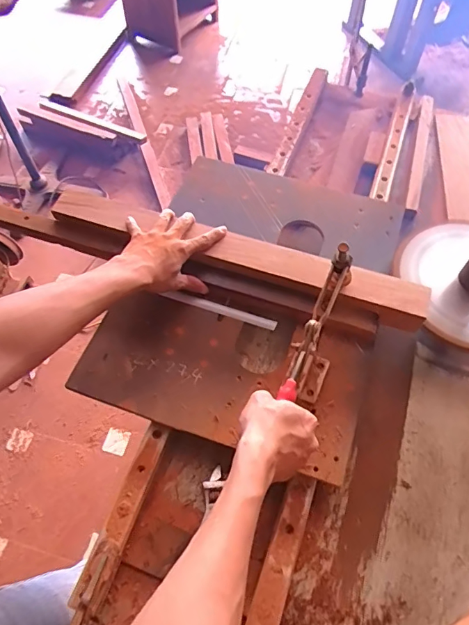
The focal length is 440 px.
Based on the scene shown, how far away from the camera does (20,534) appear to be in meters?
1.269

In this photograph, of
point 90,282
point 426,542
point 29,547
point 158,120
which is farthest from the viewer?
point 158,120

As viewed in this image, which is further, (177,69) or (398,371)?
(177,69)

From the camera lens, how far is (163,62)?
2.412 meters

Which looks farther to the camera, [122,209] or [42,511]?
[42,511]

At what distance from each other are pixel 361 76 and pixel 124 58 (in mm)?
1887

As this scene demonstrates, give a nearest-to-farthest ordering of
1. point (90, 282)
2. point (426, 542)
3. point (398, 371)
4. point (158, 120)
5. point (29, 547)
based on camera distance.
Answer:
point (90, 282) → point (426, 542) → point (398, 371) → point (29, 547) → point (158, 120)

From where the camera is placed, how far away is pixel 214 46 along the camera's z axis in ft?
8.120

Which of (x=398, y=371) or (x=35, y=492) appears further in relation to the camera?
(x=35, y=492)

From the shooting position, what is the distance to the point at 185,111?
2.247 m

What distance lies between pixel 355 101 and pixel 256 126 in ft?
4.123

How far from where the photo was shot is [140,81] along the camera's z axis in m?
2.372

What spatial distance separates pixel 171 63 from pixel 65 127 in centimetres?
91.0

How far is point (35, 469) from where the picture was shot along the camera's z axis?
135.7 cm

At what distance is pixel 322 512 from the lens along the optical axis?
0.583 m

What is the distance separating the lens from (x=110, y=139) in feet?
6.300

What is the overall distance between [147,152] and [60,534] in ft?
5.050

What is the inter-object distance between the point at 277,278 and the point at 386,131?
1.678ft

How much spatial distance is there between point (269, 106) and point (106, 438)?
5.962ft

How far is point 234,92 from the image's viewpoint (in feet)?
7.614

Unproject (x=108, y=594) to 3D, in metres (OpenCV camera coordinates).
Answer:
(-0.152, 0.341, 0.533)

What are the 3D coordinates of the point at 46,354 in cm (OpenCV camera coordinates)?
(-19.6, 4.4, 45.9)

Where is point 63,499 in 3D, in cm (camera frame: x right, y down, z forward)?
(-51.0, 55.7, 131.5)
